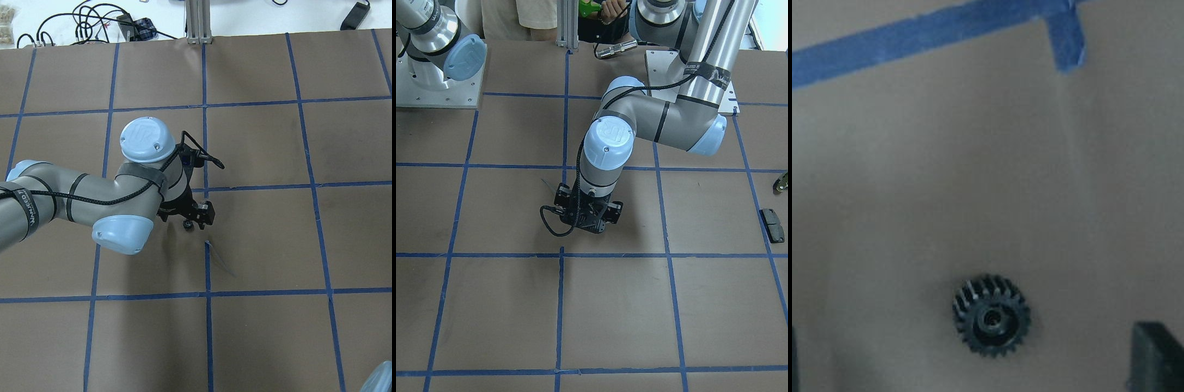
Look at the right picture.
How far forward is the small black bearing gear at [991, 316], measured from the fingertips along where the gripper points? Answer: 0.008 m.
